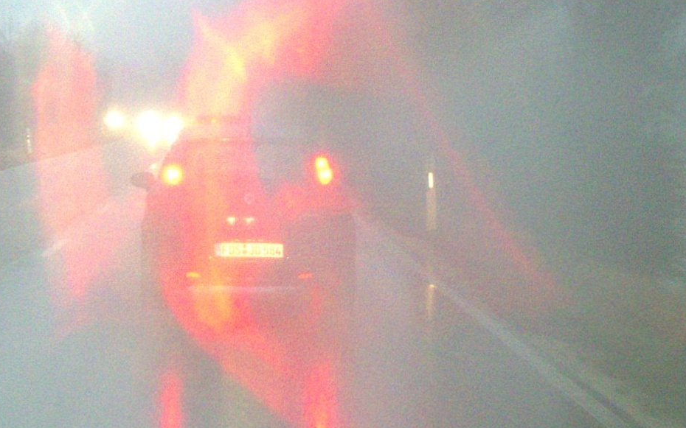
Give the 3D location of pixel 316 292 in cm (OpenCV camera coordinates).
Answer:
(-19, 57, 1830)

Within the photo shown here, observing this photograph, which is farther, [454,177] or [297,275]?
[454,177]

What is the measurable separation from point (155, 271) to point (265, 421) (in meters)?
1.35

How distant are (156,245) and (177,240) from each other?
0.20 meters

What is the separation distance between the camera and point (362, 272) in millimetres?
18310

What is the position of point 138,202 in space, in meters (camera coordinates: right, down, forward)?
(-1.48, -0.08, 18.31)

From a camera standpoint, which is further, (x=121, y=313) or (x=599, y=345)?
(x=121, y=313)

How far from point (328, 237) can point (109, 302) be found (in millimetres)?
1652

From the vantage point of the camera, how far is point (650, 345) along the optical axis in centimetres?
1668

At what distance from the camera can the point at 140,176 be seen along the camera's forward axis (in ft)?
60.6

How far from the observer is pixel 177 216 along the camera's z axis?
18361 millimetres

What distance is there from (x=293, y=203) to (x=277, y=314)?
2.67 ft

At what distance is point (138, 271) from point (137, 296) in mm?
196

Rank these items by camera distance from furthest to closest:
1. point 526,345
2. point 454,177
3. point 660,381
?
point 454,177, point 526,345, point 660,381

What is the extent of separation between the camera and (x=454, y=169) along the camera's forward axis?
32.8 m

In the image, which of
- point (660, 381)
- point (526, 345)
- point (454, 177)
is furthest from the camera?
point (454, 177)

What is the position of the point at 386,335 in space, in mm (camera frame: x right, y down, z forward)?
(307, 863, 18122)

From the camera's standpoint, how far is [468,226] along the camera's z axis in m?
32.8

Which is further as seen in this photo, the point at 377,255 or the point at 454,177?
the point at 454,177

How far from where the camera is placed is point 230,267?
18.3 metres

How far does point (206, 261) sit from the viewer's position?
18.4 m

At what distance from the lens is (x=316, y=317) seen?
18.4 meters

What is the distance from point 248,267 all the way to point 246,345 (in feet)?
1.84
